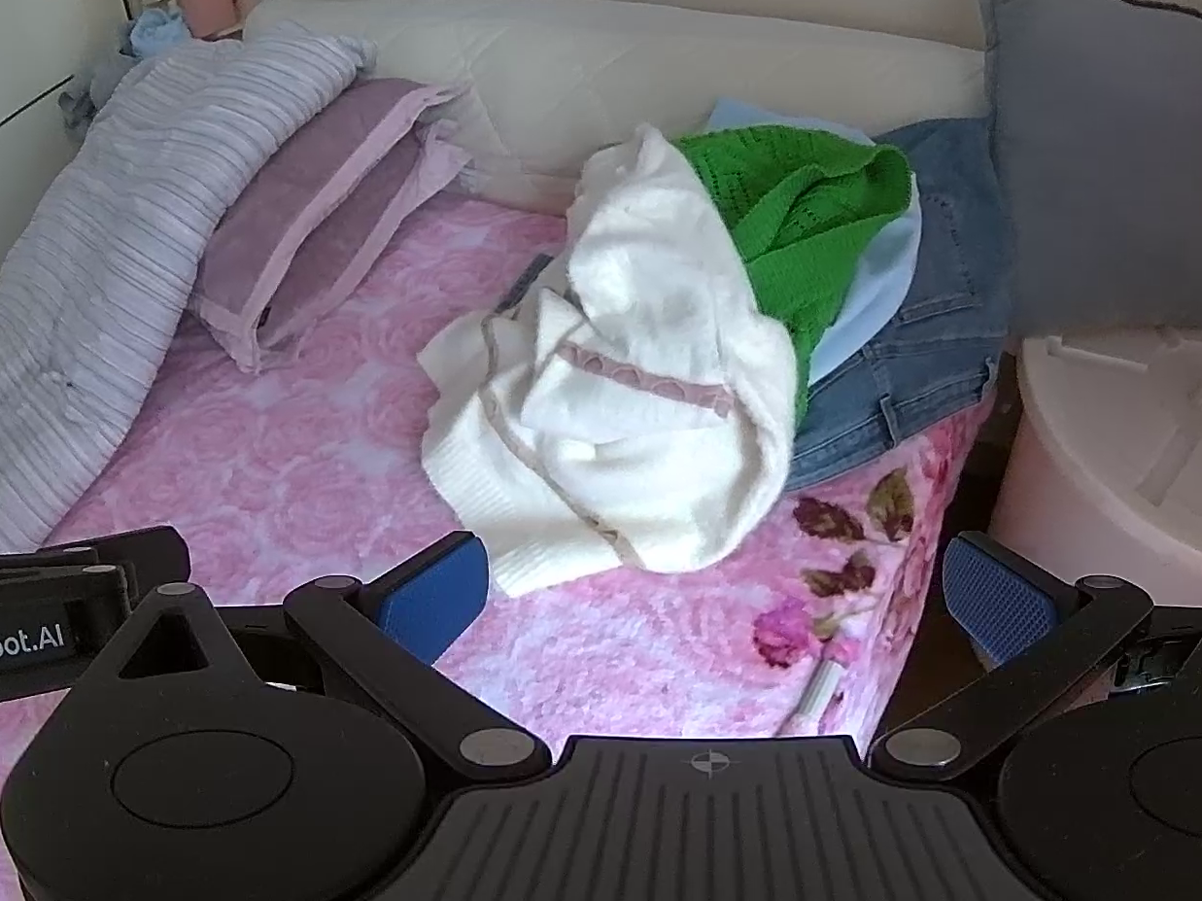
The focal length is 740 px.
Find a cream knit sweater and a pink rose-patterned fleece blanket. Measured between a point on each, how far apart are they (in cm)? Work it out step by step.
Cream knit sweater: at (611, 421), depth ≈ 54.6 cm
Pink rose-patterned fleece blanket: at (287, 473), depth ≈ 70.1 cm
Difference across the image ≈ 39.1 cm
Depth difference = 70.1 - 54.6 = 15.5 cm
Total distance = √(difference across the image² + depth difference²) = √(39.1² + 15.5²) = 42.1 cm
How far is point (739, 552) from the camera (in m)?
0.604
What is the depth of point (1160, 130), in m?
0.638
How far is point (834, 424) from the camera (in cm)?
62.7
